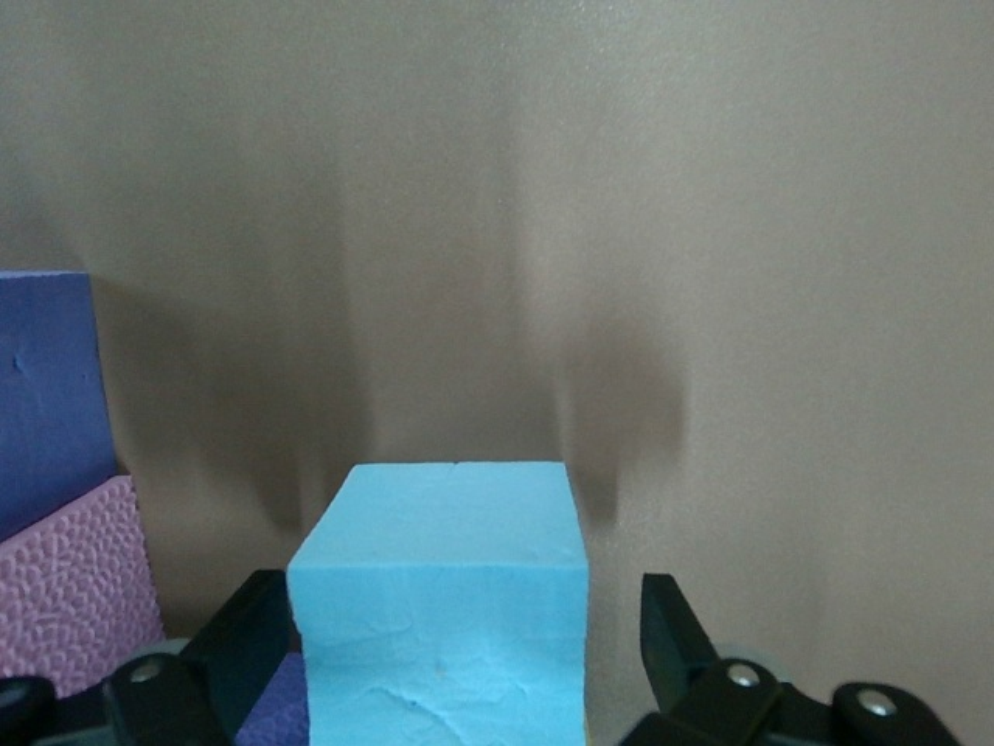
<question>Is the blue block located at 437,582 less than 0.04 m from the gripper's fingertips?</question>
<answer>Nope.</answer>
